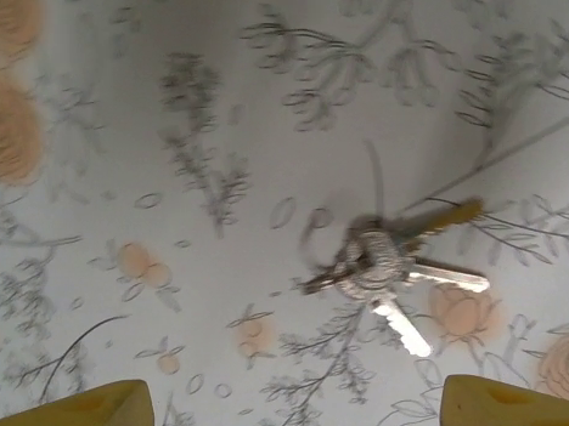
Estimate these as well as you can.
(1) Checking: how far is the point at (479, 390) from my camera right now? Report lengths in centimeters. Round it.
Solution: 8 centimetres
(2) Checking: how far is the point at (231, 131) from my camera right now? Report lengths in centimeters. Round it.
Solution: 14 centimetres
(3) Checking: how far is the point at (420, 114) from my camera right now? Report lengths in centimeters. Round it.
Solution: 12 centimetres
